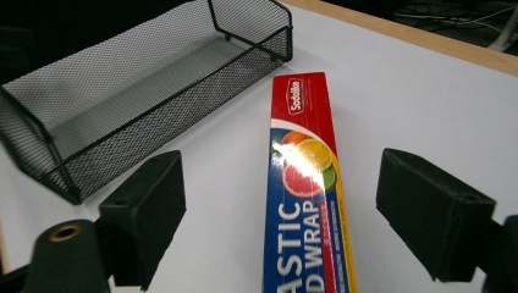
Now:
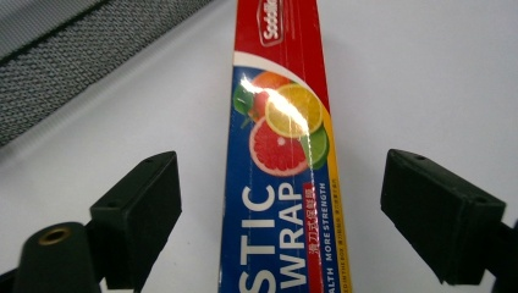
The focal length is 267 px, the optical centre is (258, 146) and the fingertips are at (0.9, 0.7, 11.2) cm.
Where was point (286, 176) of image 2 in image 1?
[307, 196]
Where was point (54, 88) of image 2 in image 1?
[140, 145]
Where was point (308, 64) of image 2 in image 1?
[321, 125]
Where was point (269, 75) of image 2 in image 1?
[295, 133]
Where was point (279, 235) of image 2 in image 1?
[303, 233]
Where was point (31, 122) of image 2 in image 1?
[125, 168]
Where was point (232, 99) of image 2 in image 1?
[270, 149]
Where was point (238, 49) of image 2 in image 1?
[274, 117]
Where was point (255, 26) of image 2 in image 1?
[285, 102]
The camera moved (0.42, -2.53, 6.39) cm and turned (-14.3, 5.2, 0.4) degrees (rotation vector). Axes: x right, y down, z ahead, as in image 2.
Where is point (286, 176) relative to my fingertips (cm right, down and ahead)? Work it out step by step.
Match in image 1: (307, 196)
Lens distortion: small
With the camera's turn undone = (307, 196) rotated by (14.3, -5.2, -0.4) degrees = (282, 128)
Disparity in y = 128 - 176 = -48 px
Pixels from centre = 128 - 146 = -18 px
Depth = (focal length * move down - pixels from centre * move ahead) / disparity = (267 * (-2.53) - (-18) * 6.39) / (-48) = (-675.51 - (-115.02)) / (-48) = -560.49 / (-48) = 11.7 cm
Right of the camera = (x - centre x) * depth / focal length = (286 - 258) * 11.7 / 267 = 1.2 cm
Down from the camera = (y - centre y) * depth / focal length = (176 - 146) * 11.7 / 267 = 1.3 cm
Offset = (right, down, depth) - fingertips = (1.2, 1.3, 11.7) - (0.9, 0.7, 11.2) = (0.3, 0.6, 0.5) cm
If I closed now, would that point be between the fingertips? yes
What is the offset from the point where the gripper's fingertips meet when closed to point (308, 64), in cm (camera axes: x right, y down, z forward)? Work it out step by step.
Match in image 1: (321, 125)
Lens distortion: small
With the camera's turn undone = (321, 125) rotated by (14.3, -5.2, -0.4) degrees = (298, 56)
Disparity in x = 298 - 308 = -10 px
Pixels from centre = 298 - 258 = 40 px
Depth = (focal length * move right - pixels from centre * move ahead) / disparity = (267 * 0.42 - 40 * 6.39) / (-10) = (112.14 - 255.6) / (-10) = -143.46 / (-10) = 14.3 cm
Right of the camera = (x - centre x) * depth / focal length = (308 - 258) * 14.3 / 267 = 2.7 cm
Down from the camera = (y - centre y) * depth / focal length = (64 - 146) * 14.3 / 267 = -4.4 cm
Offset = (right, down, depth) - fingertips = (2.7, -4.4, 14.3) - (0.9, 0.7, 11.2) = (1.8, -5.1, 3.1) cm
If I closed now, would that point be between the fingertips? no
